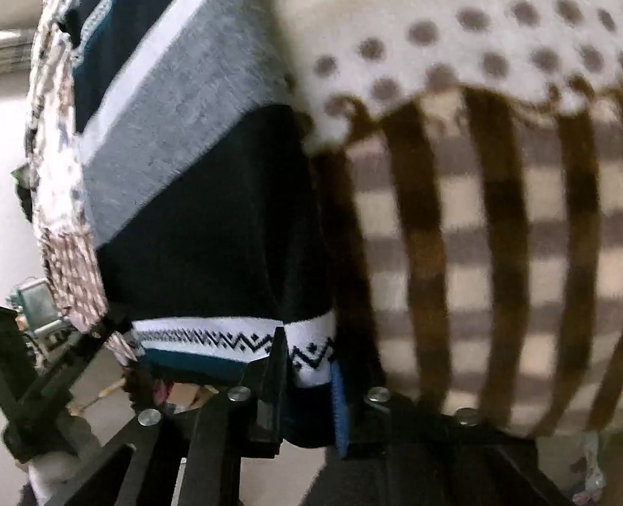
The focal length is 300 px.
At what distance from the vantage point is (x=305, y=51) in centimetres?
10.4

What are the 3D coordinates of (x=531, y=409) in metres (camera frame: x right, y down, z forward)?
(0.100, 0.070, 0.091)

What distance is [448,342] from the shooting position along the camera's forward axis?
4.27 inches

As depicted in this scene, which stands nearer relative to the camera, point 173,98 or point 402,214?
point 402,214

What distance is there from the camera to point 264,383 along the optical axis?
0.086 meters

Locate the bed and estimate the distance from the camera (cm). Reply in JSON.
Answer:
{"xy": [503, 224], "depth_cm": 8.5}

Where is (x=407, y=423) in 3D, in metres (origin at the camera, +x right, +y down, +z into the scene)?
(0.025, 0.045, 0.066)

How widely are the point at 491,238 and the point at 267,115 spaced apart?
0.319 feet

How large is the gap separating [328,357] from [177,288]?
0.119m

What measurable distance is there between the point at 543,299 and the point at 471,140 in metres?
0.063

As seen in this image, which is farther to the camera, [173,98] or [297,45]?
[173,98]

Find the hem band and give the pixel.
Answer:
[215,338]

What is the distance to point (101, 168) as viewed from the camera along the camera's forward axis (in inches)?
8.21

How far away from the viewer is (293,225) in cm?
11.5

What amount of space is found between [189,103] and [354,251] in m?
0.115

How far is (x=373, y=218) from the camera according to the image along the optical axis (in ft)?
0.368

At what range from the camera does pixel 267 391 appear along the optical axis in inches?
3.21

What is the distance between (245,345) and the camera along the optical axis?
0.157 metres
